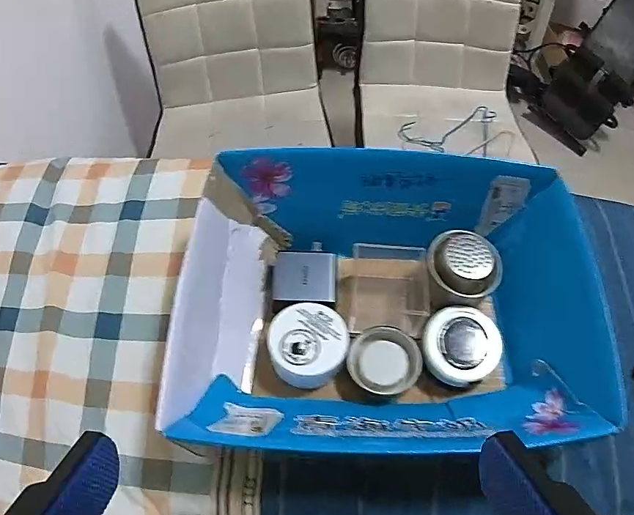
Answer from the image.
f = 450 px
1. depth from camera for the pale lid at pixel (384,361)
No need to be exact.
37 centimetres
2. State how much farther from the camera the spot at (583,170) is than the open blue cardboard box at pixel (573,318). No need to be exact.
121 centimetres
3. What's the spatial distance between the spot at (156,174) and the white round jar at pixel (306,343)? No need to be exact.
30 centimetres
